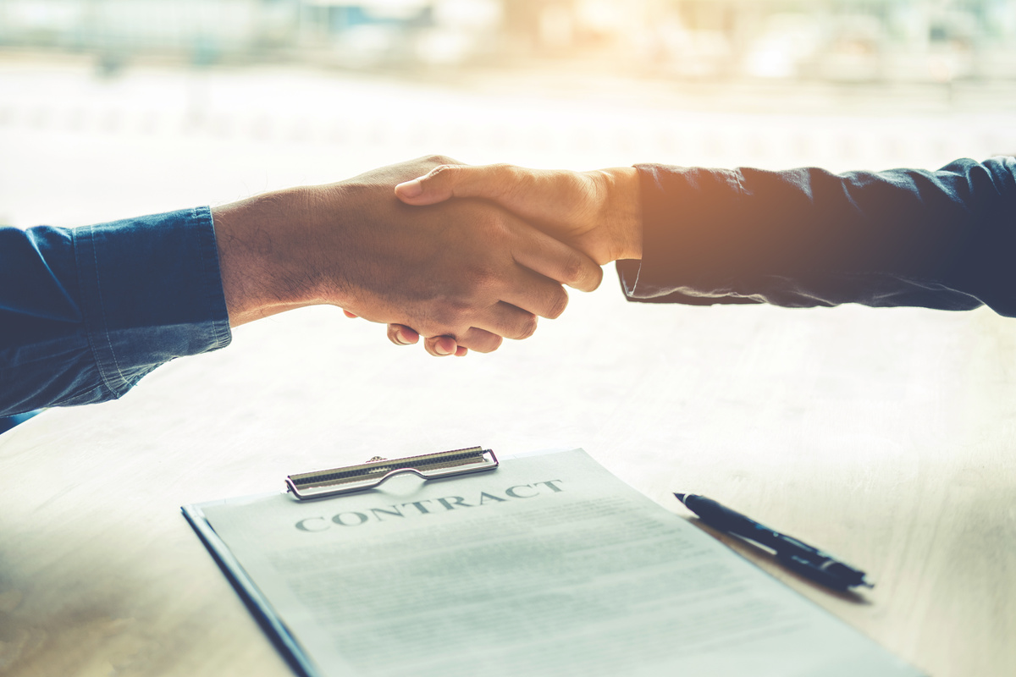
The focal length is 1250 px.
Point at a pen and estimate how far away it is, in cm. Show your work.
Pixel: (779, 544)
Edges: (676, 493), (873, 586)
Apparent span = √((873 - 676)² + (586 - 493)²) = 218 px
Actual span ≈ 11.0 cm
Distance from the camera = focal length · actual span / apparent span = 1250 · 11.0 / 218 = 63.1 cm
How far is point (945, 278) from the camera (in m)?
0.860
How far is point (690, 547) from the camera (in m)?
0.633
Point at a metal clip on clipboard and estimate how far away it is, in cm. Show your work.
Pixel: (389, 469)
Edges: (288, 487), (497, 457)
Apparent span = √((497 - 288)² + (487 - 457)²) = 211 px
Actual span ≈ 12.0 cm
Distance from the camera = focal length · actual span / apparent span = 1250 · 12.0 / 211 = 71.1 cm
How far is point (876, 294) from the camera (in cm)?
88.9
